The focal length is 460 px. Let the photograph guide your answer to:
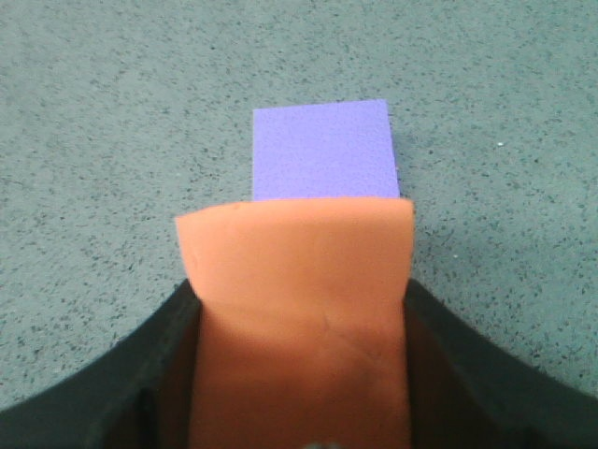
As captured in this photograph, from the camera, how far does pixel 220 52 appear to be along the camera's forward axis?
1.007 feet

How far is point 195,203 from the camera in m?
0.258

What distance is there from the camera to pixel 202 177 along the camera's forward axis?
10.42 inches

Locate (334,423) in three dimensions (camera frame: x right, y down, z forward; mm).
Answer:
(7, 48, 101)

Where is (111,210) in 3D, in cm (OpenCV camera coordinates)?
(-10.6, 0.4, 26.0)

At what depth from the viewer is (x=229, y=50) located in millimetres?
308

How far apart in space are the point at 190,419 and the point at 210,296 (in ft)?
0.086

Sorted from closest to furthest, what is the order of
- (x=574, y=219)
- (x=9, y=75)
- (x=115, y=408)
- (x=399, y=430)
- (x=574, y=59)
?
1. (x=115, y=408)
2. (x=399, y=430)
3. (x=574, y=219)
4. (x=574, y=59)
5. (x=9, y=75)

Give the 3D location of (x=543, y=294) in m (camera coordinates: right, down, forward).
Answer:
(0.116, 0.043, 0.220)

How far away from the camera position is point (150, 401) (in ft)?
0.244

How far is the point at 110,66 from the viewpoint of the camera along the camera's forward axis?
30.9 cm

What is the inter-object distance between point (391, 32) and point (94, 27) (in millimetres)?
207

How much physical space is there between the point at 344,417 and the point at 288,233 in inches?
1.66

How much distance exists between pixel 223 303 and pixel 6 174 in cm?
23.7

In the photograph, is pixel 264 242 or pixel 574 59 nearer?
pixel 264 242

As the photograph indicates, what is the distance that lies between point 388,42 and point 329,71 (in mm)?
44

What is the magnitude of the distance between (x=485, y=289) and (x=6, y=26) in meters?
0.366

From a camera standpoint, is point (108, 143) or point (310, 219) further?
point (108, 143)

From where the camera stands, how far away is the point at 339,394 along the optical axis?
102 mm

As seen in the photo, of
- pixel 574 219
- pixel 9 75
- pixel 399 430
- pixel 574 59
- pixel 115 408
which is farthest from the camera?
pixel 9 75

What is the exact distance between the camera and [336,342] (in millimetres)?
103

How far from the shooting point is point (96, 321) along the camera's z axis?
0.762 feet
